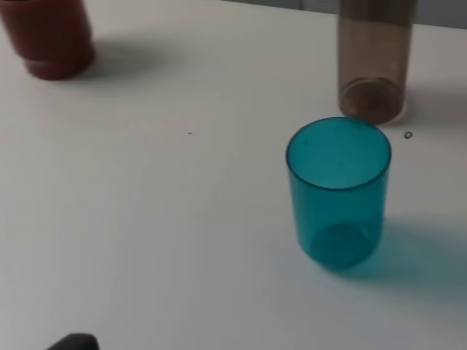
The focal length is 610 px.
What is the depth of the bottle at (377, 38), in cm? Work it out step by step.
Actual span ≈ 6.2 cm
Edges: (338, 38), (411, 38)
Span in the image = 411 - 338 = 73 px
Distance from the camera = focal length * actual span / span in the image = 610 * 6.2 / 73 = 51.8 cm
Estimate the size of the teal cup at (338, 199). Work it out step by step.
Actual span ≈ 11.1 cm
Edges: (338, 117), (338, 269)
Span in the image = 269 - 117 = 152 px
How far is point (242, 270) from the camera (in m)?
0.45
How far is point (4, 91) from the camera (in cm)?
59.3
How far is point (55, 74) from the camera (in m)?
0.62
